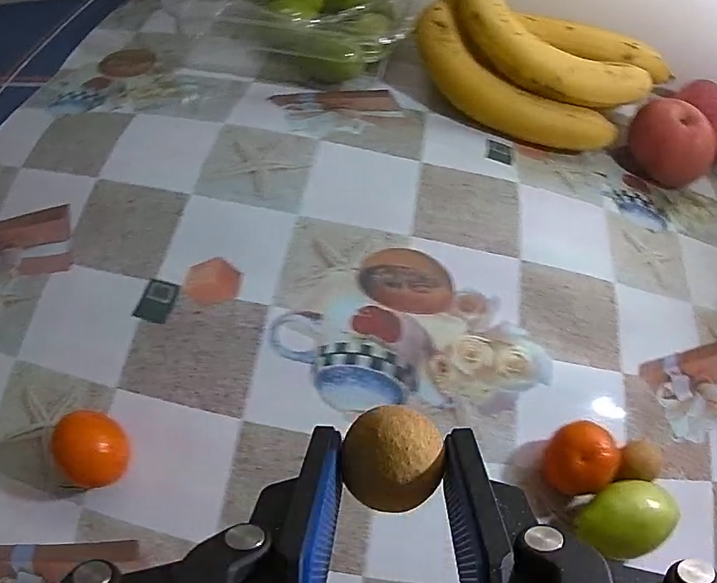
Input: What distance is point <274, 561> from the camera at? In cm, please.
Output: 7.4 centimeters
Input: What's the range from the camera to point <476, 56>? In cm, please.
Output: 33.6 centimeters
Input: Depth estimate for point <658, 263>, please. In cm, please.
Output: 31.0 centimeters
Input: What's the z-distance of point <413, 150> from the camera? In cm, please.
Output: 33.1 centimeters
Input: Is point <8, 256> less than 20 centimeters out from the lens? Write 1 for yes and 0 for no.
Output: 0
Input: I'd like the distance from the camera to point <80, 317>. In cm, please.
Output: 24.7 centimeters
